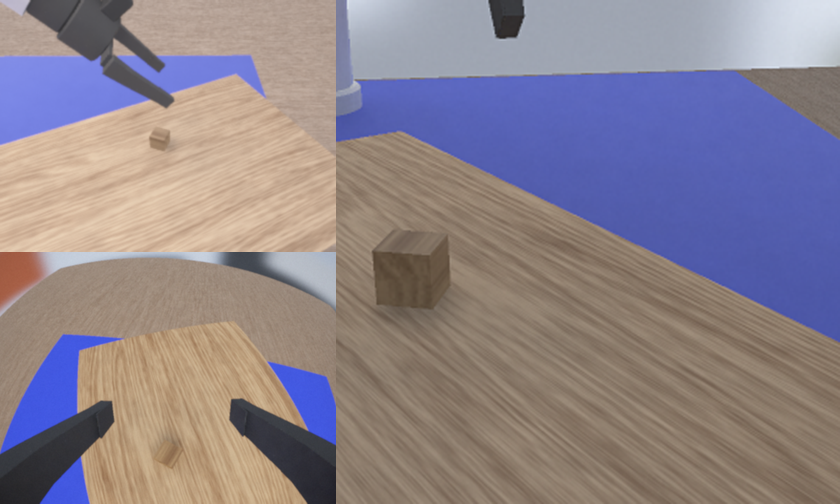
Q1. From this vantage point, how far off is the spot at pixel x=94, y=317 in m?
A1. 1.87 m.

Q2. How far away does the cube at x=168, y=454 sit from the point where this was shot in m?
A2. 0.21 m.

Q3. How much distance separates the camera from the spot at pixel x=78, y=319 in m?
A3. 1.87 m.

Q4. What is the distance between the camera and the spot at pixel x=96, y=337 in m?
A4. 0.39 m.

Q5. Please tell me whether the spot at pixel x=211, y=311 or the spot at pixel x=45, y=354 is farther from the camera.
A5. The spot at pixel x=211, y=311.

Q6. I want to know how far the spot at pixel x=155, y=439 is from the camera. In m, please.
A6. 0.25 m.

Q7. Could you estimate how far the spot at pixel x=139, y=295 is from the camera in m?
A7. 2.18 m.

